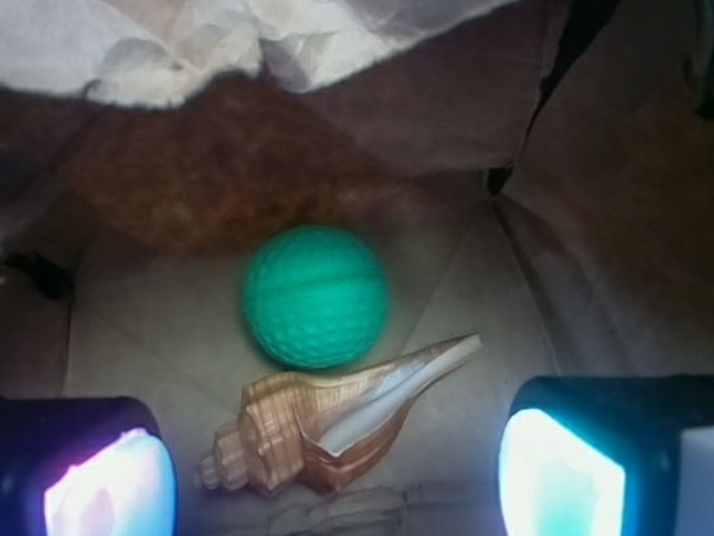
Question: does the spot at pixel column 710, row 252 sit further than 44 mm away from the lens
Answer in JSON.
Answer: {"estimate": true}

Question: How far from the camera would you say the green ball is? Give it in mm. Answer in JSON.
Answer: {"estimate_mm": 107}

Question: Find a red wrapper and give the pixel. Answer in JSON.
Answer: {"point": null}

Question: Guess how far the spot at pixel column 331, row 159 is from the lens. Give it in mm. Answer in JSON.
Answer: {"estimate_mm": 136}

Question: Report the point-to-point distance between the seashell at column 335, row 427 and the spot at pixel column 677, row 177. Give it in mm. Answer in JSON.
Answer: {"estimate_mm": 91}

